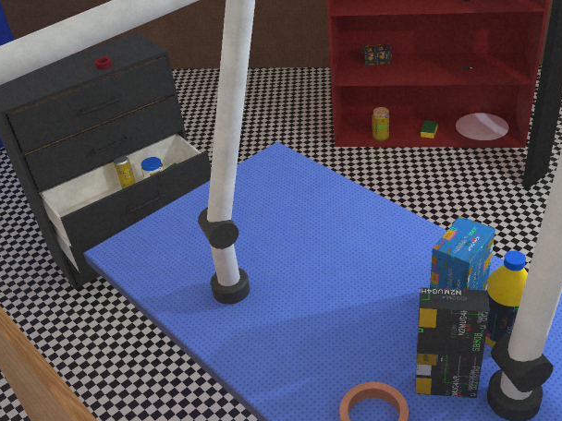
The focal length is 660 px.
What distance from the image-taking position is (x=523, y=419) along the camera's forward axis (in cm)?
92.8

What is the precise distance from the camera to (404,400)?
3.138ft

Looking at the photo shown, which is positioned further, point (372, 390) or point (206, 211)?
point (206, 211)

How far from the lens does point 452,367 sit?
938 mm

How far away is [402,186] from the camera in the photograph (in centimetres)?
277.6

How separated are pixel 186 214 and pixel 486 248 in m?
0.639

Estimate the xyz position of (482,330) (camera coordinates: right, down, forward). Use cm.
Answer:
(27.1, 16.1, 87.8)

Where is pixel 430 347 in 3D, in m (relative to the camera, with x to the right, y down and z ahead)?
(0.210, 0.193, 0.918)

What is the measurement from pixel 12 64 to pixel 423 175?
7.368ft

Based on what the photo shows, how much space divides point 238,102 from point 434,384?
0.508 m

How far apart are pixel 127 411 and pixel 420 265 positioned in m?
1.219

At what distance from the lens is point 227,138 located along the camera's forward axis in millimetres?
993

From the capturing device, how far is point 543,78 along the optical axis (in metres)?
2.381

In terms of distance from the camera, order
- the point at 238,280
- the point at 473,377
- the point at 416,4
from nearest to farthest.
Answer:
1. the point at 473,377
2. the point at 238,280
3. the point at 416,4

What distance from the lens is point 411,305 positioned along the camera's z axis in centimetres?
113.1

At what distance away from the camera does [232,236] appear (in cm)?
109.0
